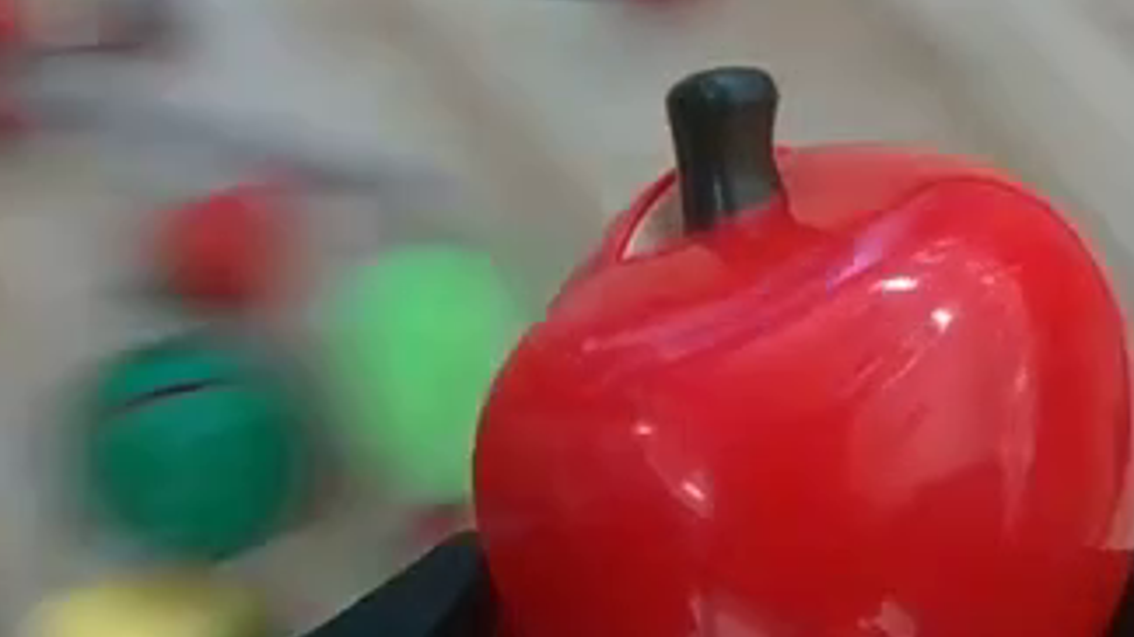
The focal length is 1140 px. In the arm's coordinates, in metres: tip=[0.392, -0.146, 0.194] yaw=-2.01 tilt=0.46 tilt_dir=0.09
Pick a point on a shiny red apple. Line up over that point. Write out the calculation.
Shiny red apple: at (813, 495)
Where the gripper would land: (820, 579)
Error right in the image ≈ 0.004 m
Error up in the image ≈ 0.010 m
Image right, in the arm's axes = (cos(yaw), sin(yaw)) = (cos(-2.01), sin(-2.01)) = (-0.425, -0.905)
Image up, in the arm's axes = (-sin(yaw), cos(yaw)) = (0.905, -0.425)
Move = error right * image right + error up * image up = 0.004 * (-0.425, -0.905) + 0.010 * (0.905, -0.425) = (0.007, -0.008) m
New position = tip + move = (0.392, -0.146) + (0.007, -0.008) = (0.399, -0.154) m
Distance to move = sqrt(0.007^2 + (-0.008)^2) = 0.011 m
Lined up before moving (within 0.02 m)? 0.011 < 0.02, so yes
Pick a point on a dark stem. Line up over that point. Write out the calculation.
Dark stem: at (722, 131)
Where the gripper would land: (820, 579)
Error right in the image ≈ -0.004 m
Error up in the image ≈ 0.038 m
Image right, in the arm's axes = (cos(yaw), sin(yaw)) = (cos(-2.01), sin(-2.01)) = (-0.425, -0.905)
Image up, in the arm's axes = (-sin(yaw), cos(yaw)) = (0.905, -0.425)
Move = error right * image right + error up * image up = -0.004 * (-0.425, -0.905) + 0.038 * (0.905, -0.425) = (0.036, -0.013) m
New position = tip + move = (0.392, -0.146) + (0.036, -0.013) = (0.428, -0.159) m
Distance to move = sqrt(0.036^2 + (-0.013)^2) = 0.038 m
Lined up before moving (within 0.02 m)? 0.038 >= 0.02, so no
